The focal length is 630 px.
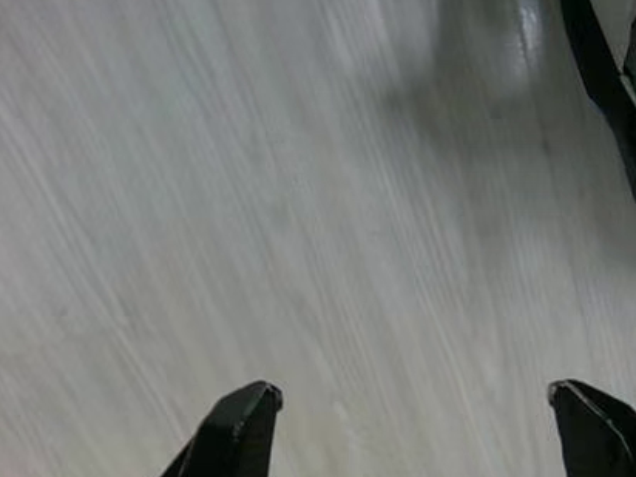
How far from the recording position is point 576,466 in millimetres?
98

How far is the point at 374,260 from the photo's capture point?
1.561 feet

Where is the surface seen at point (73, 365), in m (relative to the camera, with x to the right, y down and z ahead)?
(-0.218, 0.114, 0.572)

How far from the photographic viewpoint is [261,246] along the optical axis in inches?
19.31

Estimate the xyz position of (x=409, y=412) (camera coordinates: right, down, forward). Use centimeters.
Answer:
(7.6, 14.4, 50.8)

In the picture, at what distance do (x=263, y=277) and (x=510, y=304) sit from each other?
0.192 metres

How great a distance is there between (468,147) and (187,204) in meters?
0.214

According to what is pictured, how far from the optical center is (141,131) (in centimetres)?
48.1

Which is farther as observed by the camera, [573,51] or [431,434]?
[431,434]

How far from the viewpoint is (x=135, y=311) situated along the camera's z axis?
53.6cm

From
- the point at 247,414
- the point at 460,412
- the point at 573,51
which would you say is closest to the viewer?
the point at 247,414

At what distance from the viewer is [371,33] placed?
1.407 ft

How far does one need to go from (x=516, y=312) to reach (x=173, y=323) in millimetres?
278

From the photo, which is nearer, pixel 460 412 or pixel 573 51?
pixel 573 51

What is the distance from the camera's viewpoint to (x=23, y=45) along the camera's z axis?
1.587 ft

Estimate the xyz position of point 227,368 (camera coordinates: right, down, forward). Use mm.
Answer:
(-75, 109, 530)

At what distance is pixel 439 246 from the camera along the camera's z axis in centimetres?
46.2

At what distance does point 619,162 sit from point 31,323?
19.59 inches

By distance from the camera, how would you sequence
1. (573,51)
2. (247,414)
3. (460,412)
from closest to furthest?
(247,414) < (573,51) < (460,412)

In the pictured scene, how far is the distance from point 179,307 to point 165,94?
6.63 inches

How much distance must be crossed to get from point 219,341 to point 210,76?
0.690 feet

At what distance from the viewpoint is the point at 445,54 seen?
0.425m
